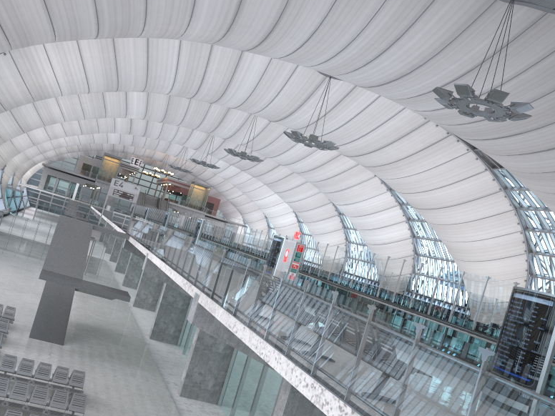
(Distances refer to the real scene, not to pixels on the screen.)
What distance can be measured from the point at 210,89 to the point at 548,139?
2423cm

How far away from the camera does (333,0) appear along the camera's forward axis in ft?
92.9

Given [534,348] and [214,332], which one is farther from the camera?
[214,332]

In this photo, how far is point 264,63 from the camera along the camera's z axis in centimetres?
4472

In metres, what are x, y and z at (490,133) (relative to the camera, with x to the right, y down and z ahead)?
(12.14, -4.24, 36.92)

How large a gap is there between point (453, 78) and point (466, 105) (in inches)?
272

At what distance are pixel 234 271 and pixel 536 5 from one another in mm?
21402

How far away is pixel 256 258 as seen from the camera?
1059 inches

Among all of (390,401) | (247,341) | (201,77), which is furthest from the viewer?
(201,77)

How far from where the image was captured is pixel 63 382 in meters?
19.4

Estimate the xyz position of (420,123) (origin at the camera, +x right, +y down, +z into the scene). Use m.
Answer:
(10.57, -6.28, 47.92)

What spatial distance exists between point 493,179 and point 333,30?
2537 cm

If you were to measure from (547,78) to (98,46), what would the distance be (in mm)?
27542

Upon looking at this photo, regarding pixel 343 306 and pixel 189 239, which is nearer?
pixel 343 306

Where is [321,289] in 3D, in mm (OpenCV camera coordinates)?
(557, 1033, 8071)

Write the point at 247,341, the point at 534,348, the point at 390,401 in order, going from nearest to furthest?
the point at 390,401, the point at 534,348, the point at 247,341

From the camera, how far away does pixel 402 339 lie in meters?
6.01

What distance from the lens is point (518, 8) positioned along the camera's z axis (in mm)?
27941

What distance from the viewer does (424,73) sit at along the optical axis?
32862 millimetres

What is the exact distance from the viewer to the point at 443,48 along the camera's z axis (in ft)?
99.9

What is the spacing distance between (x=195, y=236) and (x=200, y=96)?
1915cm

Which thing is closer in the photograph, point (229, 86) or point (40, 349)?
point (40, 349)

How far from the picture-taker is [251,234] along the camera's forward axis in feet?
112
